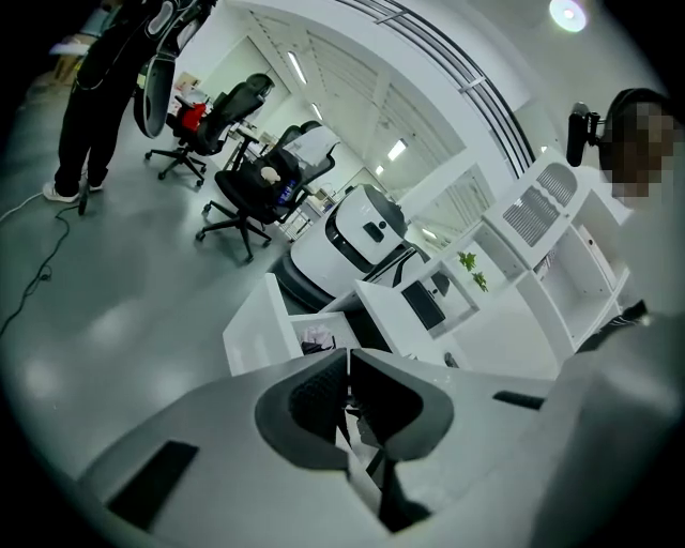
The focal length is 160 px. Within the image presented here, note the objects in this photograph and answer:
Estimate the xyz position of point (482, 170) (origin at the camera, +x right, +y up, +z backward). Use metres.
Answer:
(1.712, 1.255, -1.438)

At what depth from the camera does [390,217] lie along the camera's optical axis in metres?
1.04

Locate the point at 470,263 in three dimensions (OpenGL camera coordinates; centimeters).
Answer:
(51.9, 3.2, -56.6)

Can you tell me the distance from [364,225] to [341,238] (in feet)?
0.58

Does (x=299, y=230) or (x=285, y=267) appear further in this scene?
(x=299, y=230)

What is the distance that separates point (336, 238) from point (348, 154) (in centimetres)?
553.8

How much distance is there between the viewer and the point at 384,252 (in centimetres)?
116.9

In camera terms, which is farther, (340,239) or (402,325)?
(340,239)

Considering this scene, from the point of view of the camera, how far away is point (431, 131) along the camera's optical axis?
1.90 m

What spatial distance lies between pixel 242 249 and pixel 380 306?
1.19 metres

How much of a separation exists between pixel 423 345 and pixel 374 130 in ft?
15.34

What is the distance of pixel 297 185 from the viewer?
1.18m

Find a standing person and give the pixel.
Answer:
(102, 87)

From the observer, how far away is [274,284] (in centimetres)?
21.1

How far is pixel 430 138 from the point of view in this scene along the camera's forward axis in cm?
207.4

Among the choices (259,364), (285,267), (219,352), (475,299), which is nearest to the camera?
(259,364)

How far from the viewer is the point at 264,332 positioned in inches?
7.62

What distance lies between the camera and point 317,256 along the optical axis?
1.14 m
